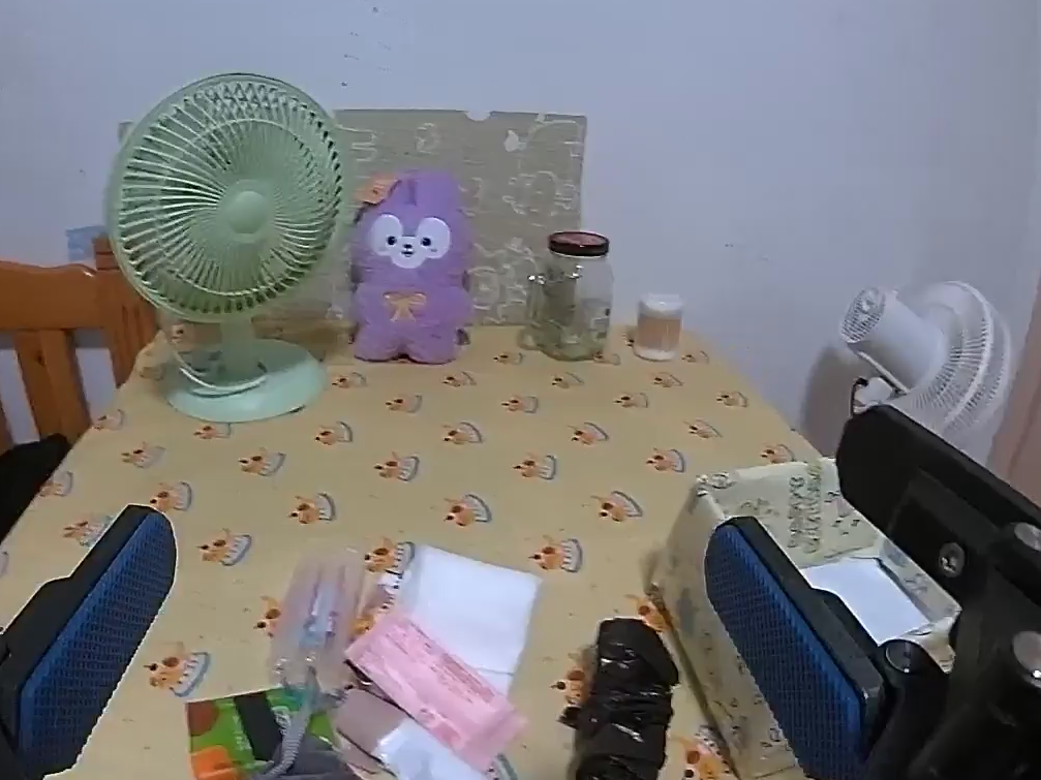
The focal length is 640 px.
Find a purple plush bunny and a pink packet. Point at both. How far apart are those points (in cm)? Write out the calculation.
Purple plush bunny: at (410, 247), depth ≈ 71.2 cm
Pink packet: at (433, 685), depth ≈ 27.9 cm
Gap across the image ≈ 26.8 cm
Depth gap = 71.2 - 27.9 = 43.3 cm
Straight-line distance = √(gap across the image² + depth gap²) = √(26.8² + 43.3²) = 50.9 cm
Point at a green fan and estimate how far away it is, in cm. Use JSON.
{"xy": [226, 182], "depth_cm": 48.6}
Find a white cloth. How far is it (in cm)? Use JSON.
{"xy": [473, 606], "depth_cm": 30.9}
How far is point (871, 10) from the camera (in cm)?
71.6
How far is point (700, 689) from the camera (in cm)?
30.0
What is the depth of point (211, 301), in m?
0.521
